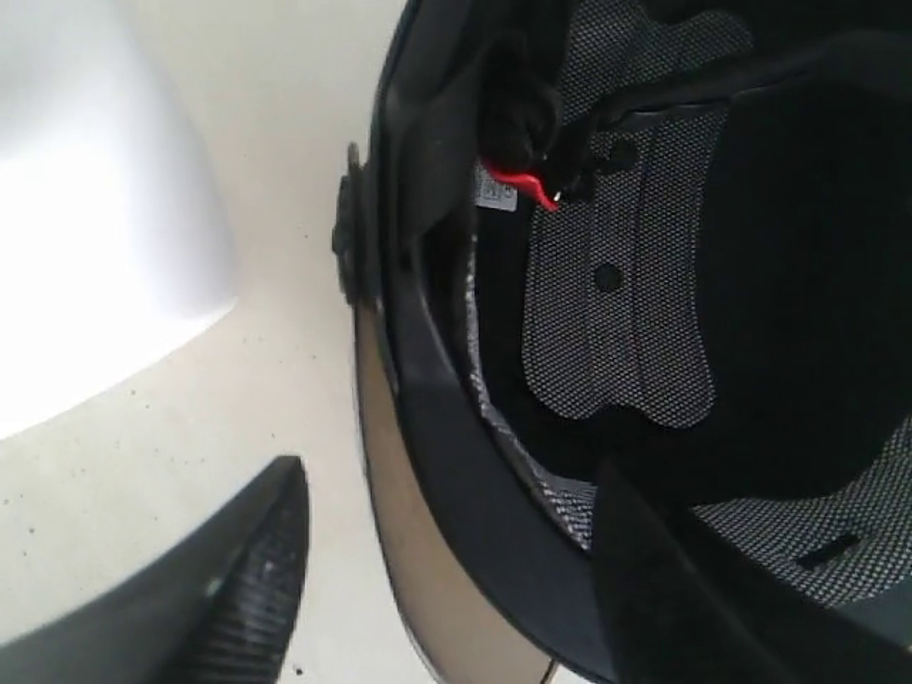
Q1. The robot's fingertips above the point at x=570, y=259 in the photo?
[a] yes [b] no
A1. b

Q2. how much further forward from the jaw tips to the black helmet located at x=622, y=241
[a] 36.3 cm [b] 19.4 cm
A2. b

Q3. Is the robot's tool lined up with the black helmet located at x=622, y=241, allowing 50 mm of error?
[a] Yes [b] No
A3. b

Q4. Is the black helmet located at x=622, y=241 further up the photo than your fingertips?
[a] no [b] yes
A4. b

